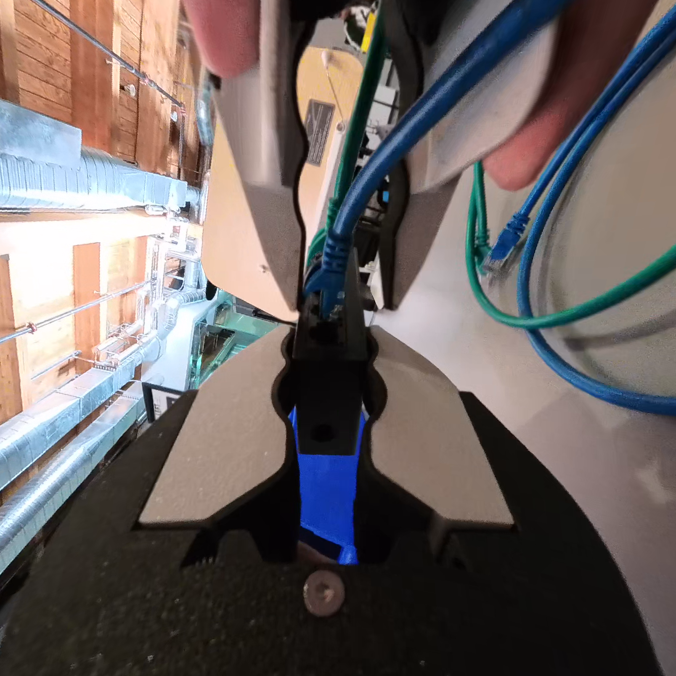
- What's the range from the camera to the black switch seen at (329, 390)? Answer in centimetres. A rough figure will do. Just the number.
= 11
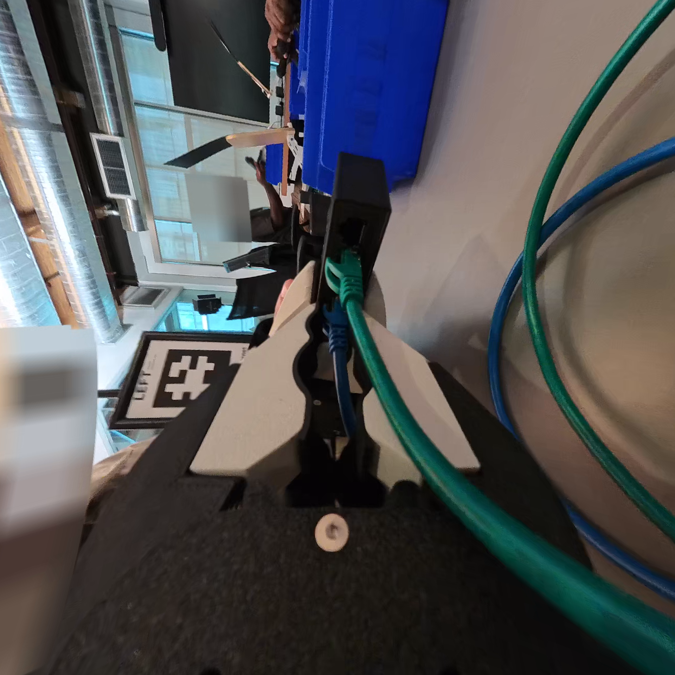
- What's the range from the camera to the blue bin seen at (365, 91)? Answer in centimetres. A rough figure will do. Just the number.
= 25
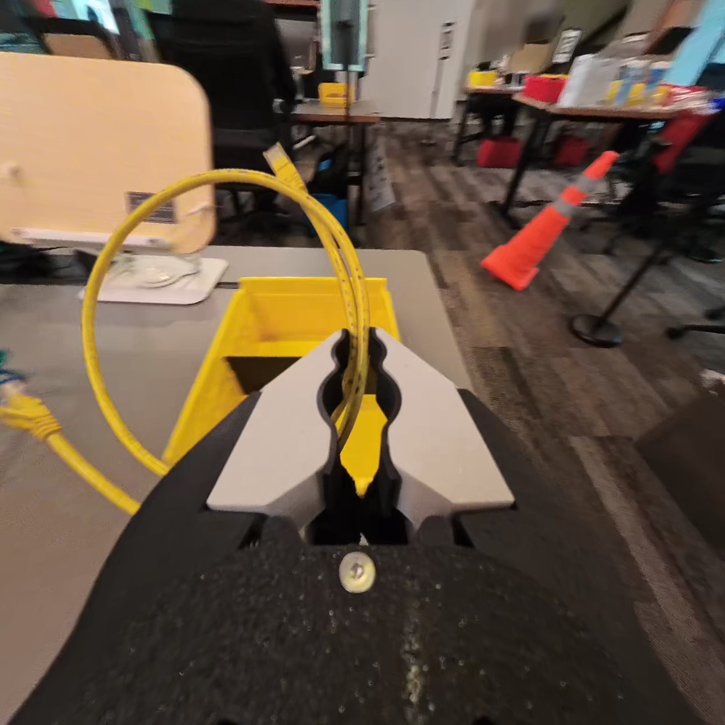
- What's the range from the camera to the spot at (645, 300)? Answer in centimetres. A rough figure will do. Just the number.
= 185
